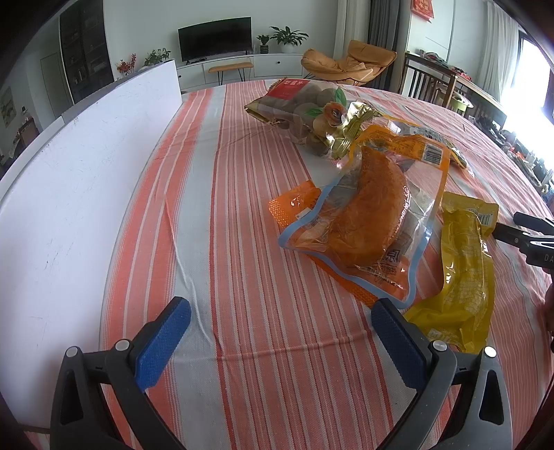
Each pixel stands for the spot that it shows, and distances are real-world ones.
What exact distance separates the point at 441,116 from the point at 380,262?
22.32 inches

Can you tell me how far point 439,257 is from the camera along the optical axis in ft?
0.436

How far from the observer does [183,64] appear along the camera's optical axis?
1.756m

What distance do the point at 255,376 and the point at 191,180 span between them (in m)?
0.168

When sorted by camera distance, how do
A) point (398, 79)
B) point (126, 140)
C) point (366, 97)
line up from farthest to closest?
point (398, 79) > point (366, 97) > point (126, 140)

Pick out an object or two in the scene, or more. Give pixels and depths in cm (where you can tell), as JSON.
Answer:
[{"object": "orange bun", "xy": [367, 215], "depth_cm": 12.3}, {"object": "white board", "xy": [80, 166]}, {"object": "dried-fruit bag", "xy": [312, 107], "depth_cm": 16.8}, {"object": "yellow pack", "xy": [461, 273], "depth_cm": 10.9}]

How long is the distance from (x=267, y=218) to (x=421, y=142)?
166 mm

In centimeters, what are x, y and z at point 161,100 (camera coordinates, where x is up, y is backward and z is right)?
(20.3, -23.4, -17.7)

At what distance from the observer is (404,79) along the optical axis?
1528 mm

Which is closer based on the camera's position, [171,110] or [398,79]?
[171,110]

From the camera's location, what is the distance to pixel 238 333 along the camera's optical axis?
0.107 m

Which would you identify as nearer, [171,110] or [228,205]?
[228,205]

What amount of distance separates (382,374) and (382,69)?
91.55 inches

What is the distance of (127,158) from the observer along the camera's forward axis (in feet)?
0.539

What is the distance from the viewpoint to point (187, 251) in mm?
138

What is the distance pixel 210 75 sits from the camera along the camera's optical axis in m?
1.880

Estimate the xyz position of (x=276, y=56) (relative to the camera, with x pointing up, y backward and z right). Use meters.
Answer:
(2.113, -1.833, -0.041)

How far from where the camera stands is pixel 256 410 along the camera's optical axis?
0.268 ft
